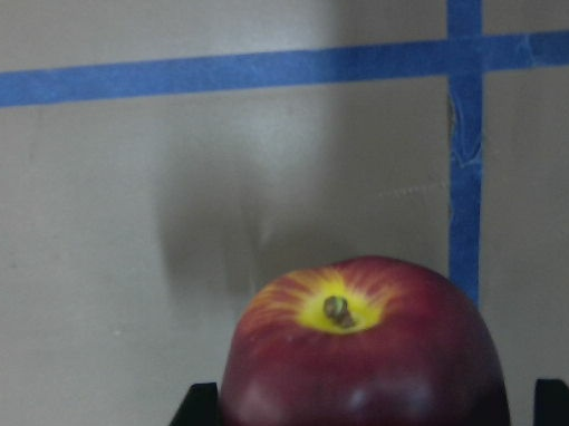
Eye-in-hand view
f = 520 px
The planar move that aligns the end effector with the dark maroon apple is 5 millimetres left and 27 millimetres up.
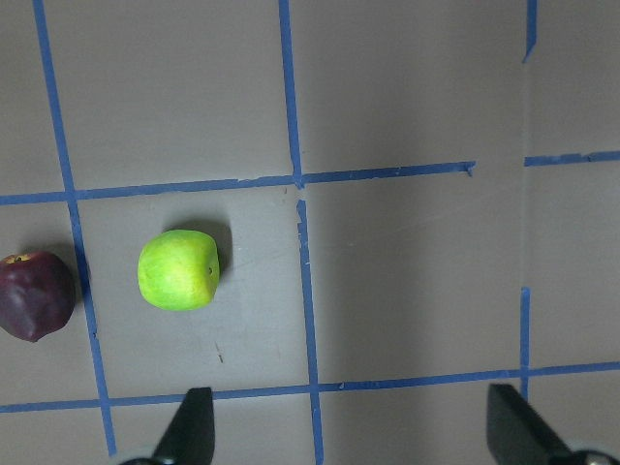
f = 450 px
The planar move that aligns the end effector with the green apple at pixel (177, 262) is 138 millimetres left and 3 millimetres up.
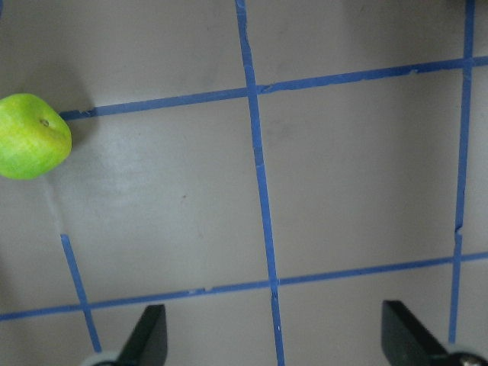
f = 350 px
The planar move that aligns the end effector with the green apple is 212 millimetres left and 84 millimetres up.
